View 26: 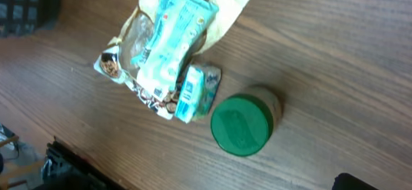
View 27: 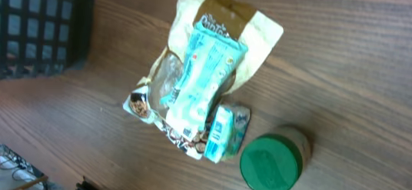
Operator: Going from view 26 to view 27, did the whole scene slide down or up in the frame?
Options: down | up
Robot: down
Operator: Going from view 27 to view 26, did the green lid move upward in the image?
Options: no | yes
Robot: yes
